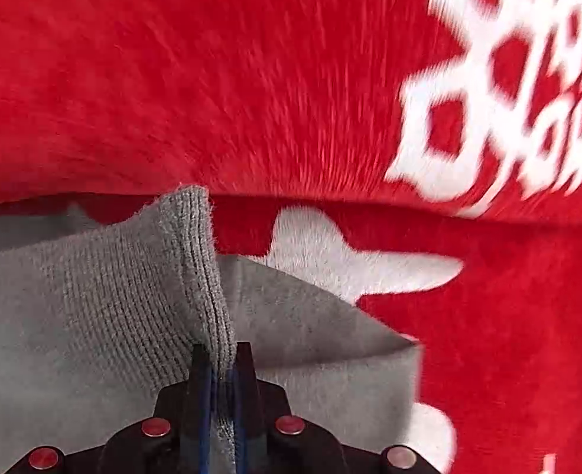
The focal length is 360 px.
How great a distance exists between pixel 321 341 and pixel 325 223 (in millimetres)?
70

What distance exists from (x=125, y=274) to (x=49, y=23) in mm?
92

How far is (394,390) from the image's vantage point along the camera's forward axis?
0.15m

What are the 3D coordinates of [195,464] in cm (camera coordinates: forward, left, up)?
(6.6, 1.9, -4.9)

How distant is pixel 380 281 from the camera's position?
0.623ft

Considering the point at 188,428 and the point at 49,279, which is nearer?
the point at 188,428

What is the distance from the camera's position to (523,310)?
0.655ft

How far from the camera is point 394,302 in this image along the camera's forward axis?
18.6 cm

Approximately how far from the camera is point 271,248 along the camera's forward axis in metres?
0.19

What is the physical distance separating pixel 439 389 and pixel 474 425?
34mm

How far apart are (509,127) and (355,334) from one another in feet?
0.39

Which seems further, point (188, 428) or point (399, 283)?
point (399, 283)

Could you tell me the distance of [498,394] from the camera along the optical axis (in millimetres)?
174

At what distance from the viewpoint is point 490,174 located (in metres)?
0.17

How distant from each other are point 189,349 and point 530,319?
0.21 m

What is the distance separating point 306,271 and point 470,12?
0.472 feet

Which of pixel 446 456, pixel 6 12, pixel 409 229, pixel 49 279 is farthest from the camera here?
pixel 409 229

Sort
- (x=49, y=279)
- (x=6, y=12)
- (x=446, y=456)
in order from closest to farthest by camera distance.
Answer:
(x=6, y=12) → (x=49, y=279) → (x=446, y=456)

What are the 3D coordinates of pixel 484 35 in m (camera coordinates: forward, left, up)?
(0.106, -0.076, 0.074)

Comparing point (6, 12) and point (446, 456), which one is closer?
point (6, 12)

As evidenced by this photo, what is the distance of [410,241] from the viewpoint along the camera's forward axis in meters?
0.20

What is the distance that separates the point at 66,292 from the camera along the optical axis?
0.391ft

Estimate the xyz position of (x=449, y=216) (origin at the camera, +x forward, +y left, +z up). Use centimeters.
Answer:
(21.1, -9.9, 1.3)
